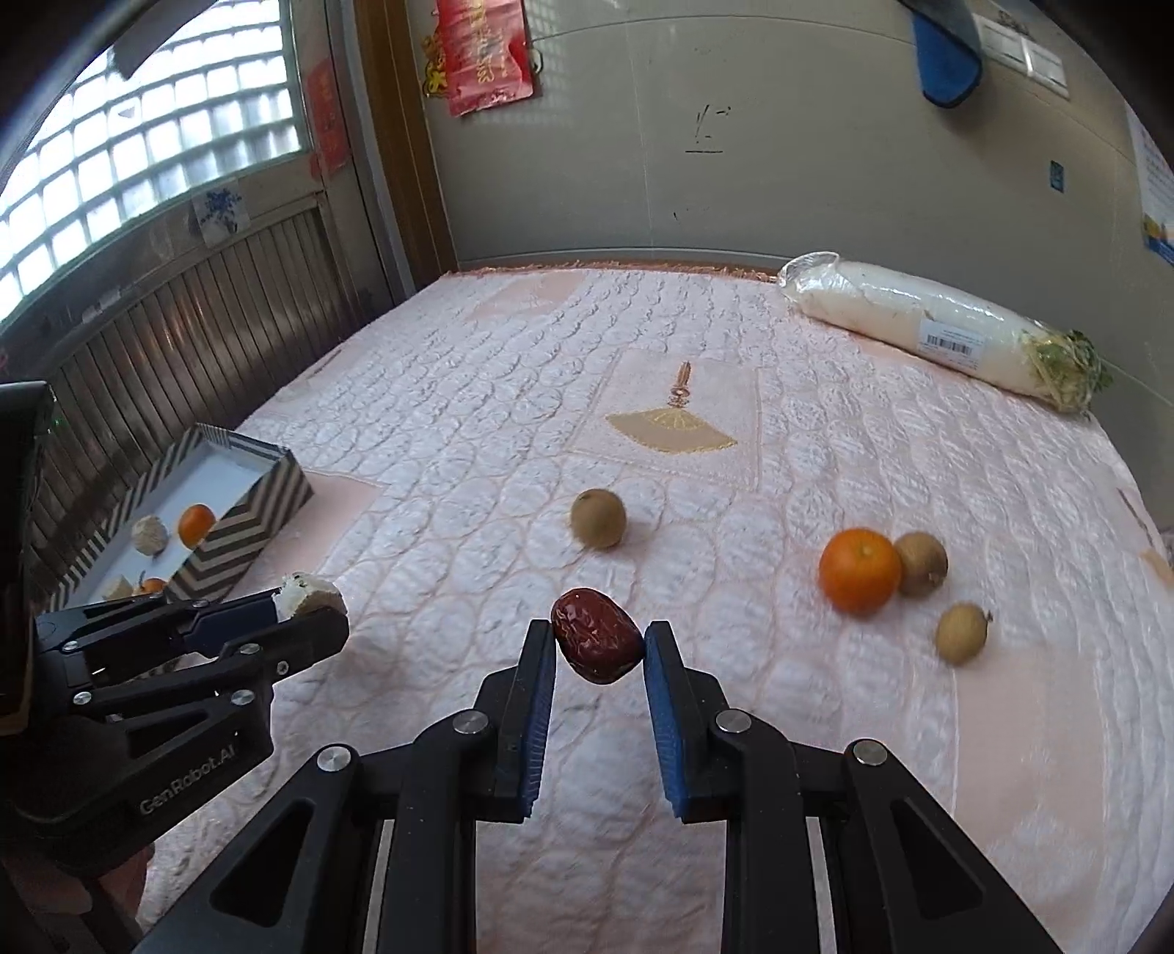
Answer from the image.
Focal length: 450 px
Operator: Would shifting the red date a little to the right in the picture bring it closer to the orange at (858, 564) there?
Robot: yes
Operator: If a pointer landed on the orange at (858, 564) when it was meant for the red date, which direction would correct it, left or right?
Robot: left
